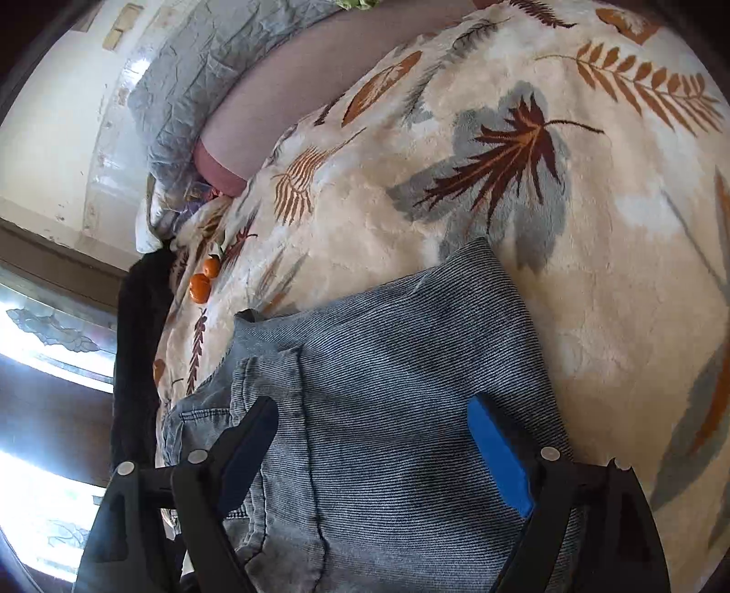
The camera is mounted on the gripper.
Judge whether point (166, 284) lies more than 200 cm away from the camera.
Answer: no
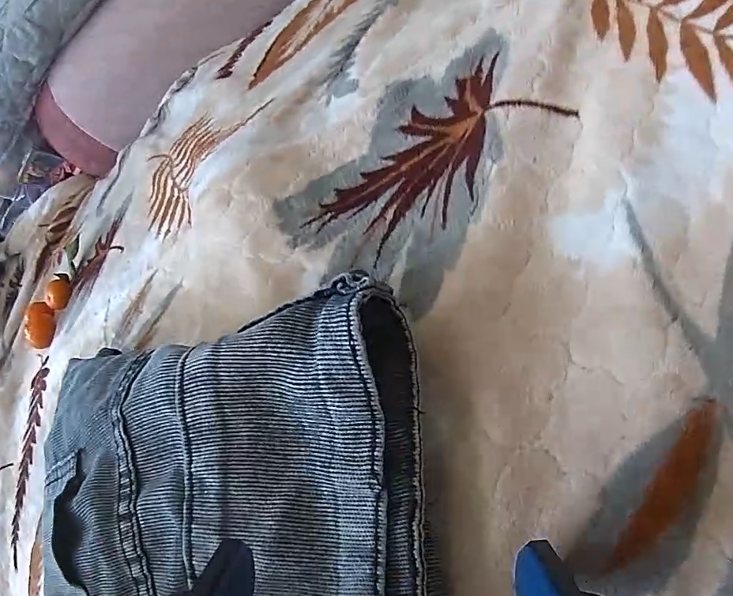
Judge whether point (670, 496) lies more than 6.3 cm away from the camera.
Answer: yes
